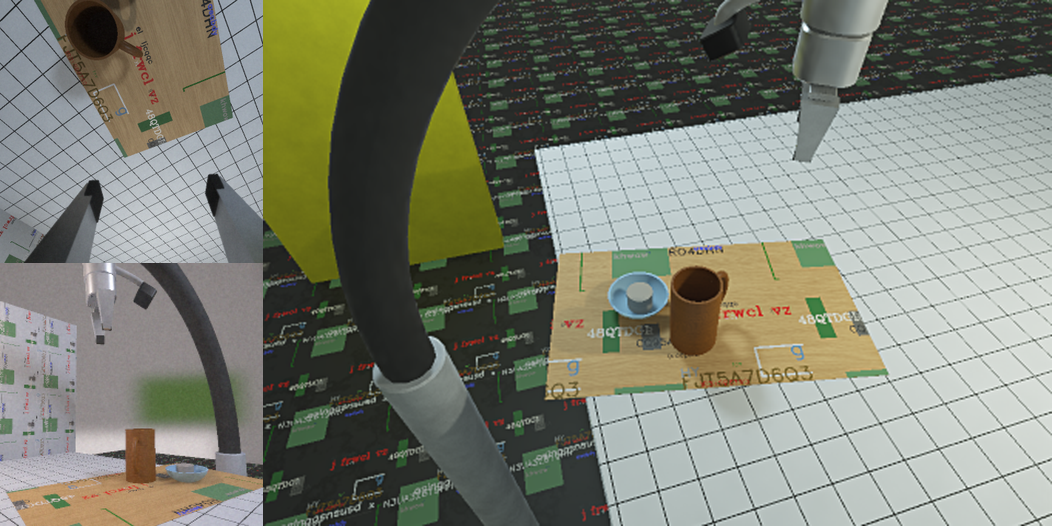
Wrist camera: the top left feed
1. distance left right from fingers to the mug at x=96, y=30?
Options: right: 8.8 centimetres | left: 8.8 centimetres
left: 8.8 centimetres
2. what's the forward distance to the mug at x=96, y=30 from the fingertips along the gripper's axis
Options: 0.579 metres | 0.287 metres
0.287 metres
